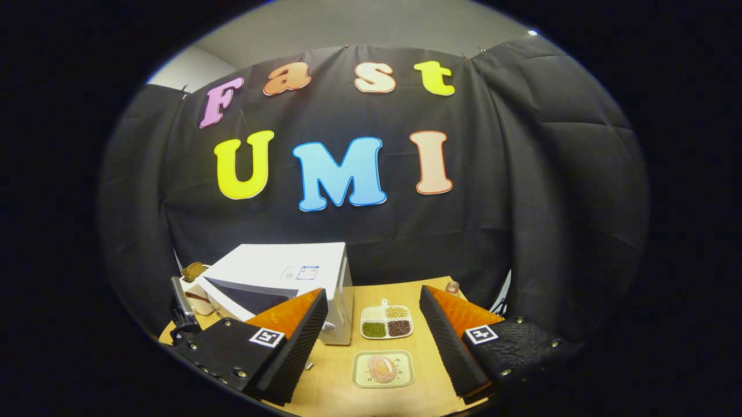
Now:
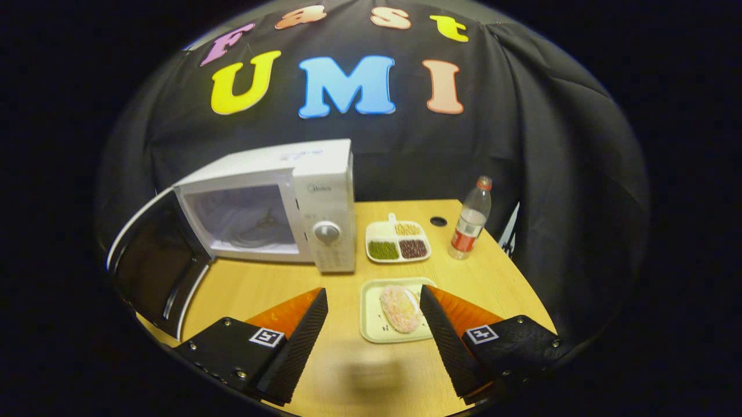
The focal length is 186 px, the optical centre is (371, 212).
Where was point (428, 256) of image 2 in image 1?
[411, 333]
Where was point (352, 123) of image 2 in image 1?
[348, 214]
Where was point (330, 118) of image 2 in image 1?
[327, 211]
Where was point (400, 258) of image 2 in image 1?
[386, 336]
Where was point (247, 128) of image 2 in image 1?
[256, 214]
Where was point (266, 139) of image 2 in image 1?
[274, 226]
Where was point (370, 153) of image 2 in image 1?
[365, 243]
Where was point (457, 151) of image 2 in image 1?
[447, 229]
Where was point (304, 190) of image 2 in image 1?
hidden
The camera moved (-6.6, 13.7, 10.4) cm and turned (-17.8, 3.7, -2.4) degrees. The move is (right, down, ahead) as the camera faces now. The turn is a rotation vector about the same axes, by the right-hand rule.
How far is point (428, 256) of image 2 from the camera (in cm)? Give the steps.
In image 1: (411, 333)
Lens distortion: too large to triangulate
Depth by eye ≈ 42.1 cm
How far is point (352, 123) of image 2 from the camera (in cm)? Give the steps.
In image 1: (348, 214)
Lens distortion: too large to triangulate
Depth by eye ≈ 57.3 cm
